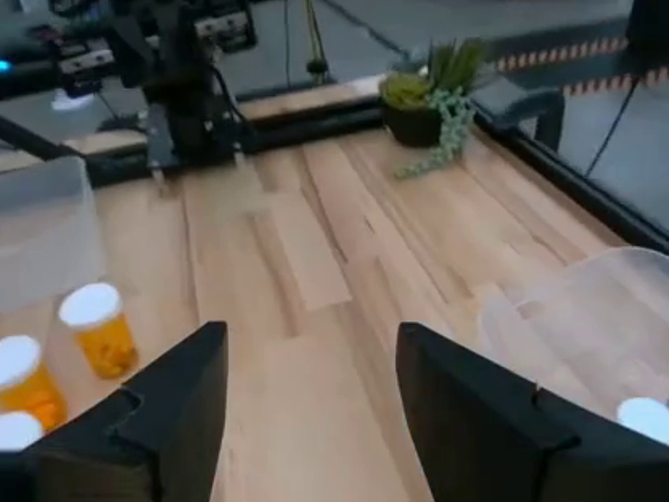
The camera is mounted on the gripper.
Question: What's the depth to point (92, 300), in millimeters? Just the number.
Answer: 376

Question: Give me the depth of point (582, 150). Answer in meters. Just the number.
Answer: 2.284

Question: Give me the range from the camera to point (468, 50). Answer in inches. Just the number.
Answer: 24.4

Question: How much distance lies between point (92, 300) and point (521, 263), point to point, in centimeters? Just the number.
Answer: 36.4

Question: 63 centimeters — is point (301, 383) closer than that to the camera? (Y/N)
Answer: Y

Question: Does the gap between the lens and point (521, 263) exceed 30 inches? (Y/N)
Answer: N

